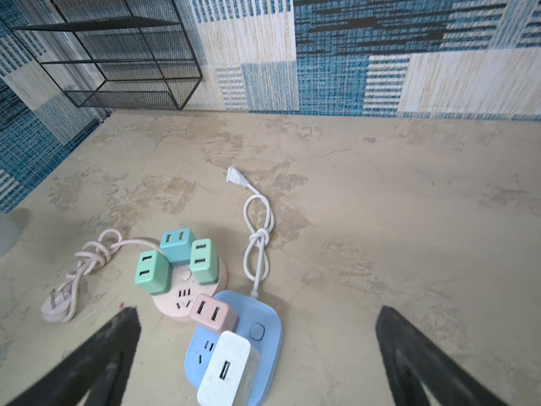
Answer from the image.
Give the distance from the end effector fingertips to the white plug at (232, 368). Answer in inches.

6.1 in

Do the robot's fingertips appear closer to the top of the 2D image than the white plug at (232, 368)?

yes

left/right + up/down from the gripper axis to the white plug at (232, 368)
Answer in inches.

0.8 in to the left and 5.5 in down

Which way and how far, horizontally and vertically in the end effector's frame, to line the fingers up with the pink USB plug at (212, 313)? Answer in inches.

1.8 in to the left and 5.6 in down

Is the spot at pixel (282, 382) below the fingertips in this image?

yes

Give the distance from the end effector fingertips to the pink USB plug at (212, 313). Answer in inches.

7.4 in

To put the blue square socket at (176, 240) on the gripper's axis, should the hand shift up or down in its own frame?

down

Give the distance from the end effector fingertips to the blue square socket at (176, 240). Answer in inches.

9.6 in

